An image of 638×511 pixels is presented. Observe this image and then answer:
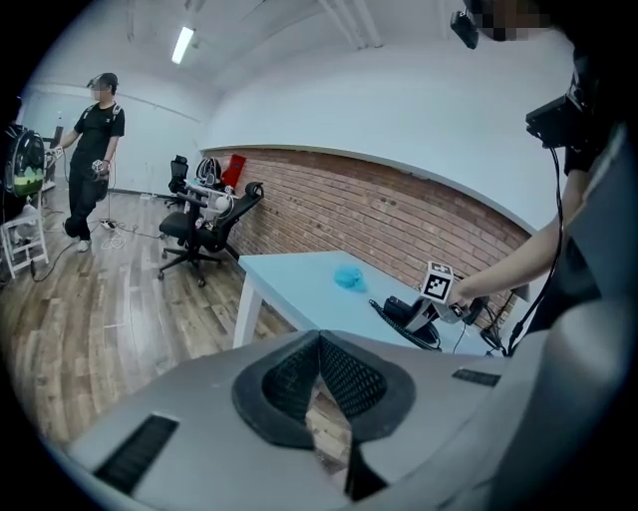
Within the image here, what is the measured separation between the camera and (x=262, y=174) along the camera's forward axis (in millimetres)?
1546

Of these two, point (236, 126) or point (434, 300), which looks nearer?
point (434, 300)

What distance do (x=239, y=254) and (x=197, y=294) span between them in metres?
0.808

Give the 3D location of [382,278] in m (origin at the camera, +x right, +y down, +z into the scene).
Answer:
(0.356, 0.148, 0.774)

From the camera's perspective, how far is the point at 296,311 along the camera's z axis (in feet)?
0.993

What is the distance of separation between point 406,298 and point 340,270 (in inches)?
15.07

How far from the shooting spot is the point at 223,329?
87.7cm

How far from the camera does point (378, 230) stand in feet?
3.150

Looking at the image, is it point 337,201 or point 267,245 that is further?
point 267,245

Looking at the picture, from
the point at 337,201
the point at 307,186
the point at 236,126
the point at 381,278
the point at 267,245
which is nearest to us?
the point at 381,278

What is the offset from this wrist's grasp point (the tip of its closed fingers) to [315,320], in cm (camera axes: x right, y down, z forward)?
(-1.1, 8.6, 17.7)

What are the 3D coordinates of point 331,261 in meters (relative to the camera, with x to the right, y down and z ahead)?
(0.069, 0.048, 0.702)

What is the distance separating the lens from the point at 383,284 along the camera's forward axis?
680 mm

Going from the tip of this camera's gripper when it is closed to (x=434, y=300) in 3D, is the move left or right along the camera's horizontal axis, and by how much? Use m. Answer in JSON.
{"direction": "right", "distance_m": 0.266}

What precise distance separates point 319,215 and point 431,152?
879mm

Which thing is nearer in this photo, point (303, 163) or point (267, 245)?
point (303, 163)

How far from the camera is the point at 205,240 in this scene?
116.1 centimetres

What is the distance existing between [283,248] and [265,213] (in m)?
0.453

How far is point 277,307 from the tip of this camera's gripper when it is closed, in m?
0.270

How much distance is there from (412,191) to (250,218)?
1.598 m

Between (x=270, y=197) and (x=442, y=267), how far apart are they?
1.531 metres

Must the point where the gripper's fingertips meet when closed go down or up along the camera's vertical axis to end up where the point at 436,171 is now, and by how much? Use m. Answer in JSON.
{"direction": "up", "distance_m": 0.504}

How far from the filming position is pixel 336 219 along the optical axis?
1.111m

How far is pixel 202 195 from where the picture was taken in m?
1.268

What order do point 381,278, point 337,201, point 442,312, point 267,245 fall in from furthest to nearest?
point 267,245
point 337,201
point 381,278
point 442,312

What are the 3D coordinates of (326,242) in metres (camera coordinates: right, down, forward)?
(0.074, -0.075, 1.157)

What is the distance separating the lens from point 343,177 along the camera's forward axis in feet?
3.519
